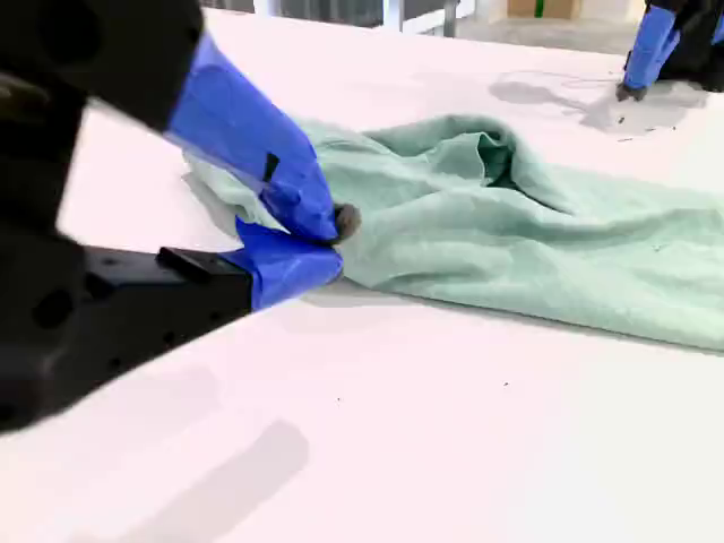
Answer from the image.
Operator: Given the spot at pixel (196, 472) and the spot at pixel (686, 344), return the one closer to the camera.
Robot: The spot at pixel (196, 472).
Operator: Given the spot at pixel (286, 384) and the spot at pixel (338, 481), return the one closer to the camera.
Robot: The spot at pixel (338, 481).
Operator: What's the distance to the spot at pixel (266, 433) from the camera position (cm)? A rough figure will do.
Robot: 14 cm.
